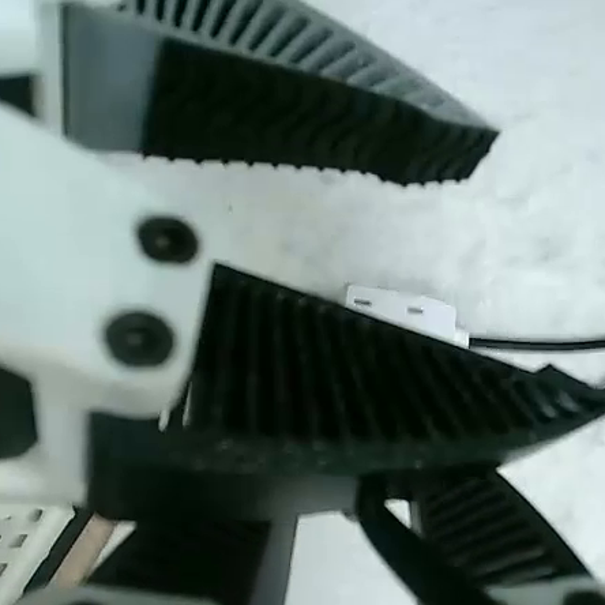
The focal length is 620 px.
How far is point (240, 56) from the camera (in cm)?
8.0
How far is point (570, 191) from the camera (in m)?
0.297
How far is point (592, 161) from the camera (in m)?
0.304
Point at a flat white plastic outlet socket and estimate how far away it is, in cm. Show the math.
Position in the image: (405, 311)
Edges: (347, 291), (455, 324)
Size in the image = √((455 − 347)² + (324 − 291)²) = 113 px
Actual size ≈ 4.9 cm
Depth = focal length × actual size ÷ size in the image = 620 × 4.9 ÷ 113 = 26.9 cm
